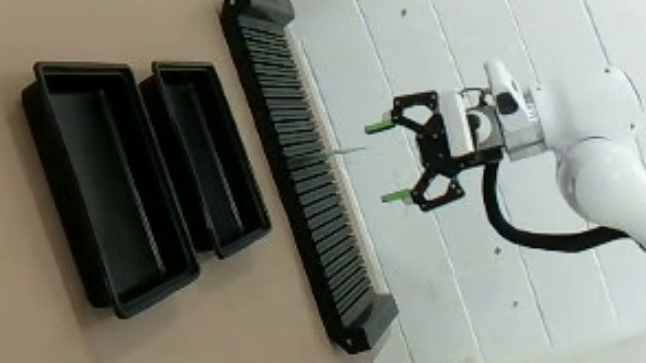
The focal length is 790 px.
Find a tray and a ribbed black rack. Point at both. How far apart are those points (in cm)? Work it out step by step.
Tray: pixel (106, 174), depth ≈ 62.7 cm
Ribbed black rack: pixel (354, 313), depth ≈ 98.9 cm
Difference in the image plane ≈ 30.6 cm
Depth difference = 98.9 - 62.7 = 36.2 cm
Straight-line distance = √(difference in the image plane² + depth difference²) = √(30.6² + 36.2²) = 47.4 cm
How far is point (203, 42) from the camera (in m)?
0.902
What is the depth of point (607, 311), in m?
1.950
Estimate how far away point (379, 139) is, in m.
2.164
